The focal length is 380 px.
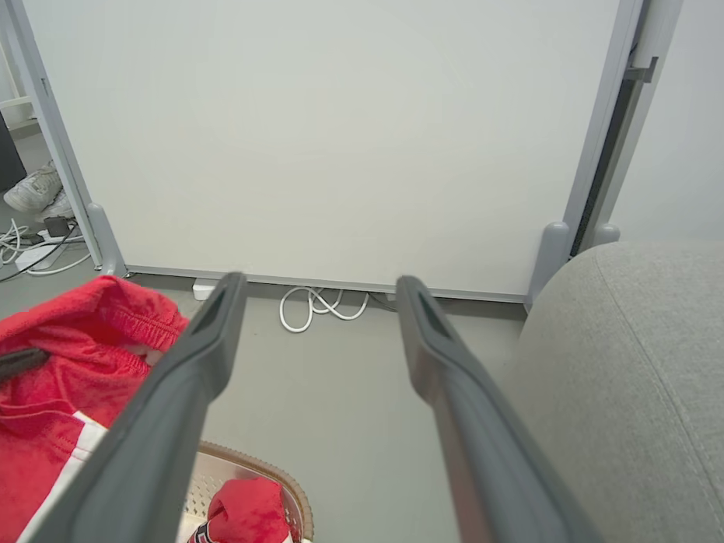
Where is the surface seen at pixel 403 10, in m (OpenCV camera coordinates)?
(0.059, -0.377, 0.542)

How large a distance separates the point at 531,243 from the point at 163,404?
74.1 centimetres

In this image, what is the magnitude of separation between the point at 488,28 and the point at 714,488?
57.0cm

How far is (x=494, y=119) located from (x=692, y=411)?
488mm

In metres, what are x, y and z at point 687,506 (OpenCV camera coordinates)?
(0.177, 0.128, 0.213)

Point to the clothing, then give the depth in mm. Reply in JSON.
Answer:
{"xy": [62, 338], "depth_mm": 203}

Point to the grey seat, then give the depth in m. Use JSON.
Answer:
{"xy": [686, 377], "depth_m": 0.267}

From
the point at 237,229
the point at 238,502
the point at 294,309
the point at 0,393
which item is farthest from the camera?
the point at 294,309

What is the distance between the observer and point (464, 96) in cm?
59.5

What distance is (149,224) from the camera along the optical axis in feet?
2.640

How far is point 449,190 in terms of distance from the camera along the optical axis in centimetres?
68.2

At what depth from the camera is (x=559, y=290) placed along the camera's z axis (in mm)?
432

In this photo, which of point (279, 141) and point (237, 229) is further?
point (237, 229)

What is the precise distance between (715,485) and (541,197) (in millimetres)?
532

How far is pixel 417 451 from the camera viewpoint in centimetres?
58.2

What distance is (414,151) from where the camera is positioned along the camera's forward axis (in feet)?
2.138

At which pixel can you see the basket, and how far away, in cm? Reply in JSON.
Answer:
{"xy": [292, 495], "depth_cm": 37.6}

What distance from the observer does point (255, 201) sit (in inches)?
29.19

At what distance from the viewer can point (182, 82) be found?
62.9 cm
